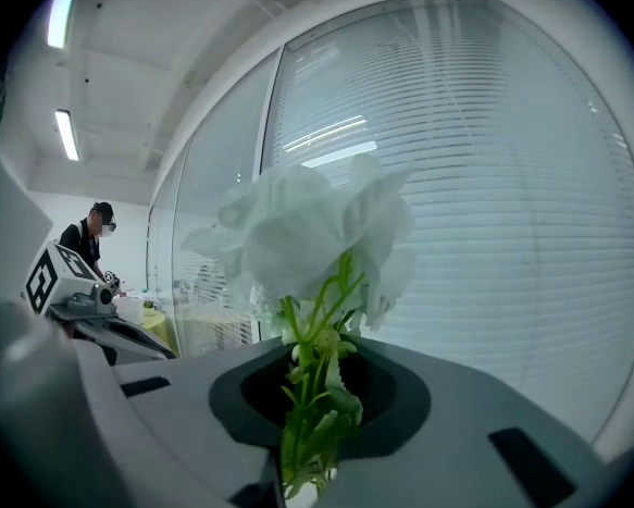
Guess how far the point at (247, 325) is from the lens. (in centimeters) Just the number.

48.8

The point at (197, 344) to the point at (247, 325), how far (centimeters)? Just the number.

63.1

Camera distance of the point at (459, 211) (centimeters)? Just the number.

22.1

